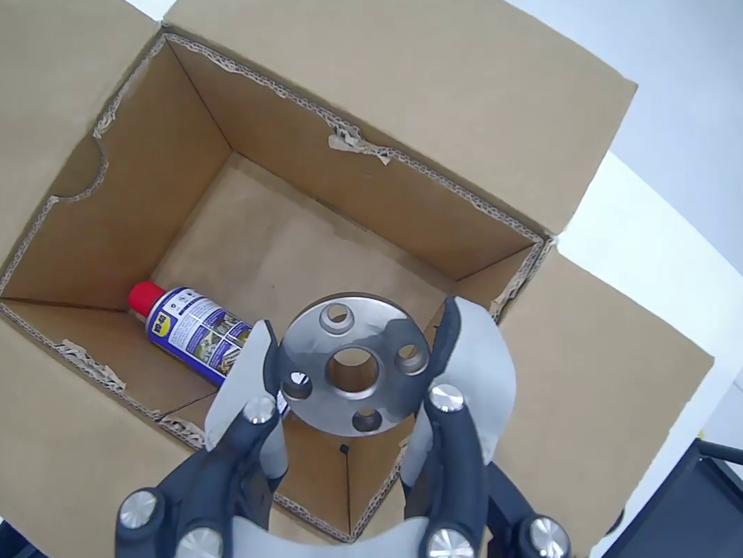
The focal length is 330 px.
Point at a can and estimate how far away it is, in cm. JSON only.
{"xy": [197, 325], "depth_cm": 30.0}
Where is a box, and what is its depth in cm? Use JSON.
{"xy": [392, 74], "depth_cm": 20.4}
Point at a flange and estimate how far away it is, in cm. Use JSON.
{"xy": [383, 328], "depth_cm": 10.6}
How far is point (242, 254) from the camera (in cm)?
36.4
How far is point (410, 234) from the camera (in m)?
0.314
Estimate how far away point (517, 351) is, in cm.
20.0
